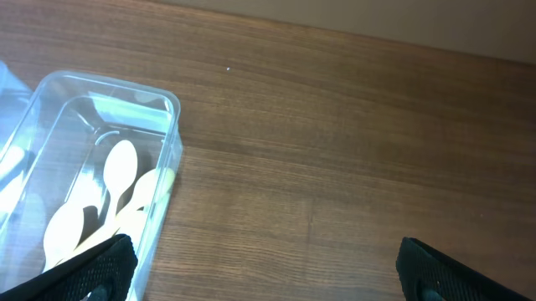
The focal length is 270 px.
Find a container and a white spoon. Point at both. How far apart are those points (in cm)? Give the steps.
Container: pixel (99, 111), depth: about 31.5 cm
White spoon: pixel (121, 160), depth: about 31.5 cm
Offset across the image: about 6.3 cm
Depth offset = 31.5 - 31.5 = 0.0 cm
Total distance = sqrt(offset across the image^2 + depth offset^2) = sqrt(6.3^2 + 0.0^2) = 6.3 cm
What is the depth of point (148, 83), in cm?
37.9
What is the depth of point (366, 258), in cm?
33.5
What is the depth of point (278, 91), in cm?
40.2
